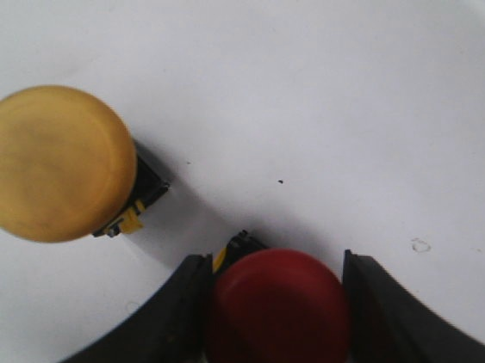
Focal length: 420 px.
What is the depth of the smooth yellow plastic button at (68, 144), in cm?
10.6
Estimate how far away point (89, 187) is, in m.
0.10
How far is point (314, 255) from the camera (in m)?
0.19
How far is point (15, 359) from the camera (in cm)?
16.7
